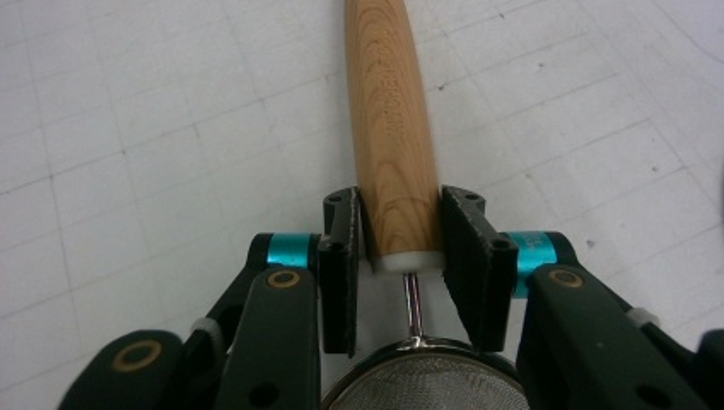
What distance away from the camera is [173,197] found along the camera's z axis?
0.12 meters

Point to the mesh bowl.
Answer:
[422, 385]

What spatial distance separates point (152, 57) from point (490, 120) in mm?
124

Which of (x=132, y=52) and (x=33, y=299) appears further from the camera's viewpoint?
(x=132, y=52)

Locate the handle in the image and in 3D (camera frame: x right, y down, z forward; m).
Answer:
(393,111), at (0.008, -0.024, 0.097)

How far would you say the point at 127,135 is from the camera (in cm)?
12.6

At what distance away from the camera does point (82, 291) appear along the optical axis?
4.34 inches

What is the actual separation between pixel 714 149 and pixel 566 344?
4.69 inches

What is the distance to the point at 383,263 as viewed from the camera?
0.08m

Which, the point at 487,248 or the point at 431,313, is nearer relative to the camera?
the point at 487,248

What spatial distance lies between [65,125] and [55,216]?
3.3 centimetres

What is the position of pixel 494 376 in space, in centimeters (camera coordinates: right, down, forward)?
(3.1, 4.0, 8.5)

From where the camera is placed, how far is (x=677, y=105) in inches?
5.03

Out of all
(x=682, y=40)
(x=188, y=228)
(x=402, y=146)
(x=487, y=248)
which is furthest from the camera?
(x=682, y=40)

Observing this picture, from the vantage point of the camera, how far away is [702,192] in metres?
0.12

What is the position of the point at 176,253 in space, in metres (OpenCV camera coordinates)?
(-0.057, 0.015, 0.113)

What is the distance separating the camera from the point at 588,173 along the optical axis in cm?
12.0

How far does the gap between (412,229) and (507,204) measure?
4.8 centimetres

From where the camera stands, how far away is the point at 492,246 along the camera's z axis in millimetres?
66
